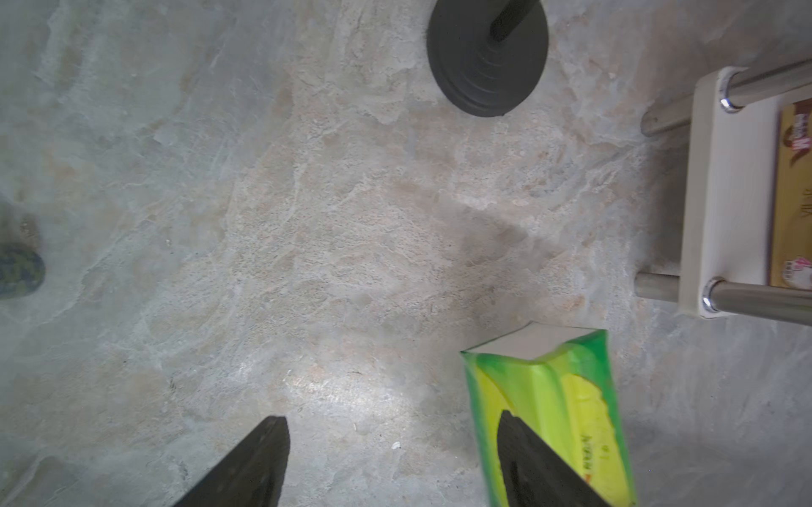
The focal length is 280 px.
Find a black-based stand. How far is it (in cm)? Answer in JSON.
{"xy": [486, 39], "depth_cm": 24.1}
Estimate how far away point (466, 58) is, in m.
0.24
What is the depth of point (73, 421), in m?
0.23
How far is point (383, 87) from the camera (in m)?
0.25
